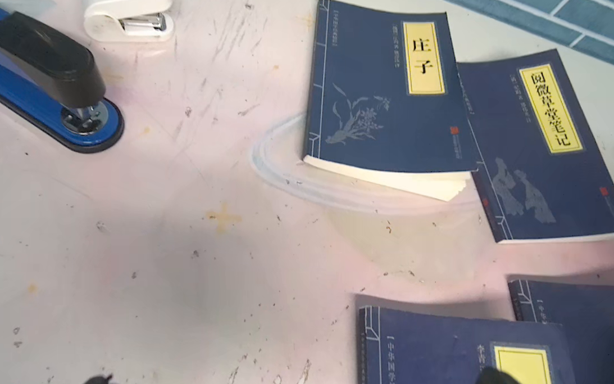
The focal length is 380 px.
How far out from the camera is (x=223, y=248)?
24.7cm

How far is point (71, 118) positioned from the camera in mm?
239

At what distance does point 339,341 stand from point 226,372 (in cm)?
7.2

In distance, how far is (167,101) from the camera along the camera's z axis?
27.8cm

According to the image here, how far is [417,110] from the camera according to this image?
12.47 inches

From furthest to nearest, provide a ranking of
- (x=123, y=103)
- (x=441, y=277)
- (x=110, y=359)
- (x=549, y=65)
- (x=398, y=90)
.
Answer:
(x=549, y=65)
(x=398, y=90)
(x=441, y=277)
(x=123, y=103)
(x=110, y=359)

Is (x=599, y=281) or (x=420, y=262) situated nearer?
(x=420, y=262)

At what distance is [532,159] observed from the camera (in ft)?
1.159

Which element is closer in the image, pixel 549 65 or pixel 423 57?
pixel 423 57

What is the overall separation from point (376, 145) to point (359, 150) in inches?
0.62

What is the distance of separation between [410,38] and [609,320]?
26.5cm

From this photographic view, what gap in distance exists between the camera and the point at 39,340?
0.651ft

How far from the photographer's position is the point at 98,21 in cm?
26.5

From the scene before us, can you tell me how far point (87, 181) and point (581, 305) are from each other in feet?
1.182

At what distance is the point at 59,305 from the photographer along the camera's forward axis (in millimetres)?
207

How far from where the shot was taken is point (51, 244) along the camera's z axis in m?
0.217

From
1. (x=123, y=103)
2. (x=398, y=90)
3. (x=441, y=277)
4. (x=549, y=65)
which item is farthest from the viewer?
(x=549, y=65)

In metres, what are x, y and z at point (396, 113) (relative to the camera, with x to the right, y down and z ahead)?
(0.074, -0.061, 0.316)

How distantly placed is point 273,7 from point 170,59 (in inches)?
4.66

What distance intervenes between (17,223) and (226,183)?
0.124 meters

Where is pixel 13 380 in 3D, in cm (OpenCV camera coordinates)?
(-14.5, 8.6, 18.9)

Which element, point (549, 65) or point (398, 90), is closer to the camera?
point (398, 90)

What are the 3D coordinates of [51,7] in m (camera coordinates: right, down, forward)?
(-0.200, -0.135, 0.281)
